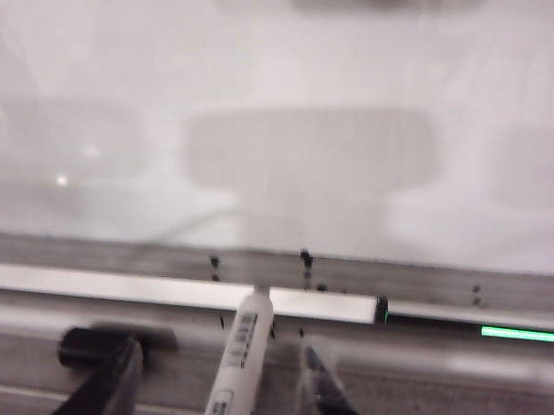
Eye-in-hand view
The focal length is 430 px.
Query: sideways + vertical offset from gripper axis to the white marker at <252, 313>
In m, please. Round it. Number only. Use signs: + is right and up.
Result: (0.01, -0.05)
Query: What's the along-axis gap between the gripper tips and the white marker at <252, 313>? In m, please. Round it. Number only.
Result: 0.06
